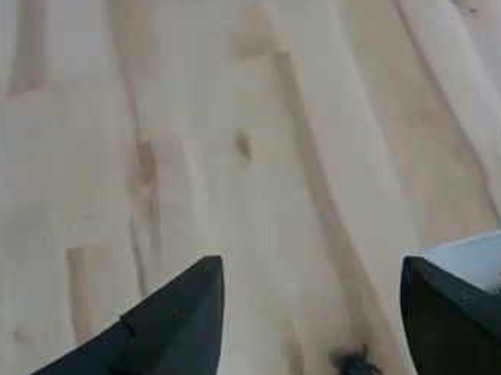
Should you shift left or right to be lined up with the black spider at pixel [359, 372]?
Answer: Should be right.
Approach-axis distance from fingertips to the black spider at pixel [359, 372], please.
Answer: The black spider at pixel [359, 372]: 12.7 centimetres.
